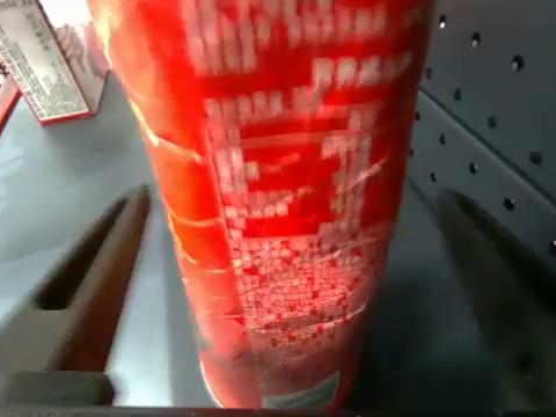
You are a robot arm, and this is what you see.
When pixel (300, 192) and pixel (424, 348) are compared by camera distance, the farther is pixel (424, 348).
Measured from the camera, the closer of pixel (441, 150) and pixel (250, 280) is pixel (250, 280).
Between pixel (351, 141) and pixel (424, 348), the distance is fourteen centimetres.
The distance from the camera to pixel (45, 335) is seven centimetres.
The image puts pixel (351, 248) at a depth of eight centimetres.
